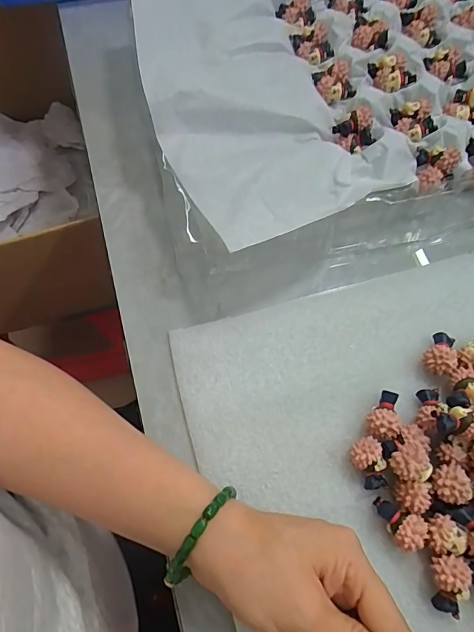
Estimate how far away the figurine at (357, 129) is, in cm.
32.5
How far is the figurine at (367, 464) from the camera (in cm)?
25.1
